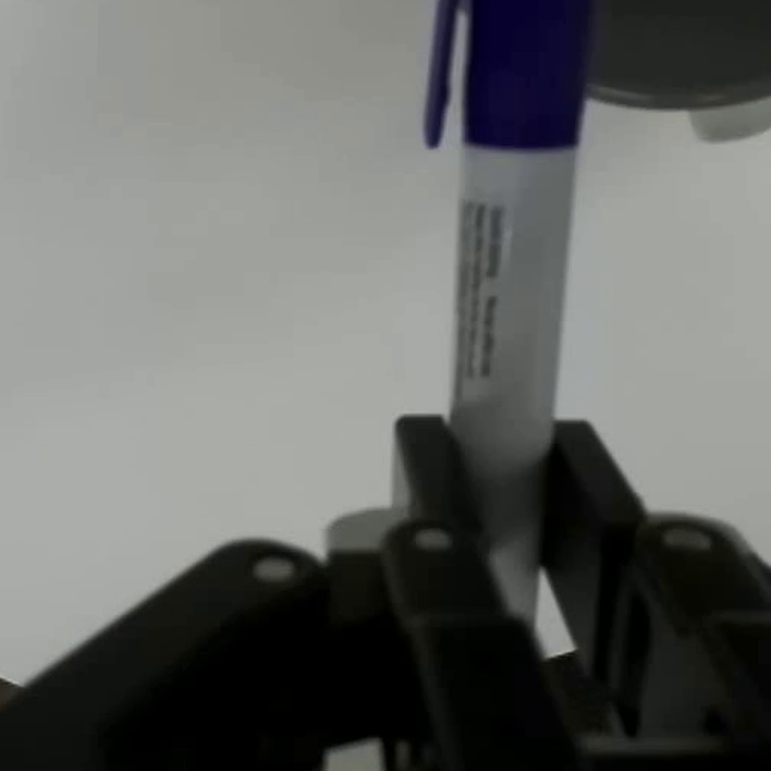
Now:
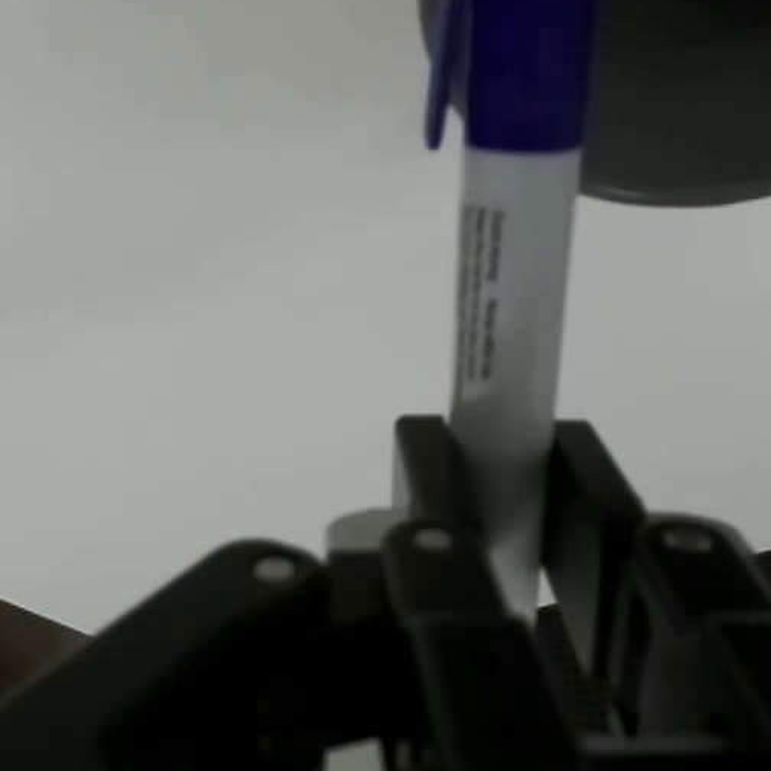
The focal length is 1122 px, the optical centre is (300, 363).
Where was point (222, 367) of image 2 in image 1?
[207, 396]
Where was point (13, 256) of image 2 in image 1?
out of view
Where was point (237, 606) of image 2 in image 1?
on the gripper
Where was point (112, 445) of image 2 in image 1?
[92, 485]
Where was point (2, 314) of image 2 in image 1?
out of view
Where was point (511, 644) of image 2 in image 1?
on the gripper
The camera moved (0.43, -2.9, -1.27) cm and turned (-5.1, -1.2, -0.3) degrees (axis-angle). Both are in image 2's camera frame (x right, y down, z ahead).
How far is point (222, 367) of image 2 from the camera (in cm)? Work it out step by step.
Same point in image 1: (207, 396)
Lens distortion: small
Without the rotation = (207, 396) rotated by (5.1, 1.2, 0.3) degrees = (231, 296)
Shift in y = 296 - 367 = -71 px
Pixels from centre = 296 - 363 = -67 px
Depth = (focal length * move down - pixels from centre * move ahead) / shift = (1122 * (-2.9) - (-67) * (-1.27)) / (-71) = (-3253.8 - 85.09) / (-71) = -3338.89 / (-71) = 47.0 cm
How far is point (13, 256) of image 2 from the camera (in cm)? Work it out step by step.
Same point in image 1: out of view, so can't triangulate
Depth: about 41.3 cm
